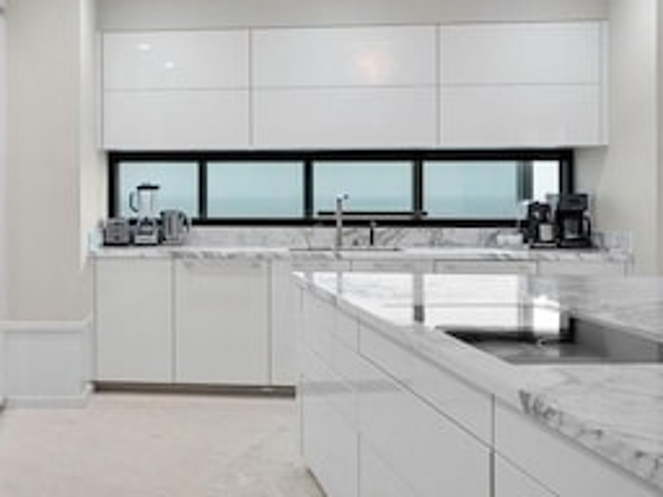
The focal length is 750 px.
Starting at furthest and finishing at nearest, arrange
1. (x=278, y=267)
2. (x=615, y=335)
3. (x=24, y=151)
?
(x=278, y=267) > (x=24, y=151) > (x=615, y=335)

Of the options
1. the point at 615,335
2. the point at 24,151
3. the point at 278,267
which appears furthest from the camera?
the point at 278,267

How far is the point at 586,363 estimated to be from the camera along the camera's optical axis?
5.28 ft

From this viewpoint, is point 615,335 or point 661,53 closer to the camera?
point 615,335

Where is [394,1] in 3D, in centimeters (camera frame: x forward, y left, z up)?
(485, -36, 156)

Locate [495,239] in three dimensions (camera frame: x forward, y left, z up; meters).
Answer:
(5.23, -0.99, 0.07)

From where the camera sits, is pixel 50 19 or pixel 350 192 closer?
pixel 50 19

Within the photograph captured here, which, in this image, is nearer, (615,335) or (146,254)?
(615,335)

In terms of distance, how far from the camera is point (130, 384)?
444cm

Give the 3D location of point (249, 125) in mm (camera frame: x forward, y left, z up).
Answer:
(4707, 533, 781)

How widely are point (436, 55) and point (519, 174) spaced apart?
1.00 meters

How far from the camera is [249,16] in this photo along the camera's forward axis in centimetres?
469

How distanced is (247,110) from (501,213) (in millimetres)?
1829

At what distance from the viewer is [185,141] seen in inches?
182

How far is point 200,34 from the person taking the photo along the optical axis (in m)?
4.62

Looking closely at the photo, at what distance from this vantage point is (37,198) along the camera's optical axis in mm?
3881

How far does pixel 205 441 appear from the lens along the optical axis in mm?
3682

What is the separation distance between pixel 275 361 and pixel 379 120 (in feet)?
5.34

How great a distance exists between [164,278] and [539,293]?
2.43 metres

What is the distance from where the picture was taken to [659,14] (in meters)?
4.51

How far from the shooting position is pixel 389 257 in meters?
4.77

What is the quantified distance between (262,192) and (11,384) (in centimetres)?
209

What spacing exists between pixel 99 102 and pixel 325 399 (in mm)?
2609
